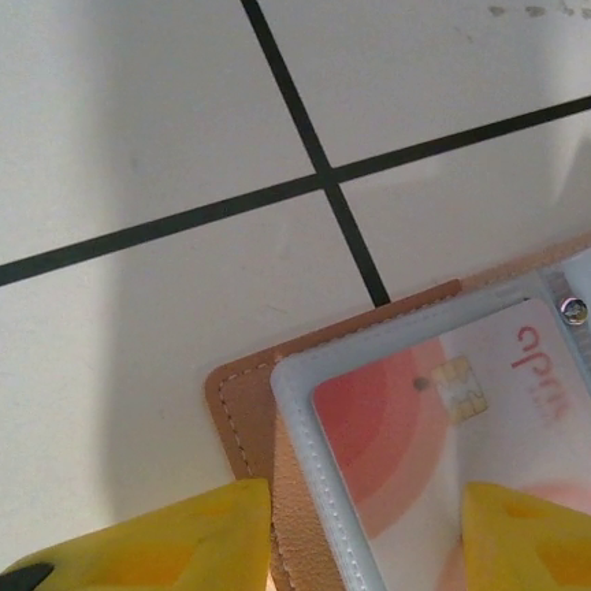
Input: how far ahead along the gripper direction is the pale pink-and-white credit card at (467, 432)
Output: 1.3 centimetres.
Input: For the pale pink-and-white credit card at (467, 432), give the up-or-down offset from the gripper's boresight in the wrist image.
Output: 0.6 centimetres up.
Input: Is the pale pink-and-white credit card at (467, 432) to the gripper's left or to its right?
Output: Right.
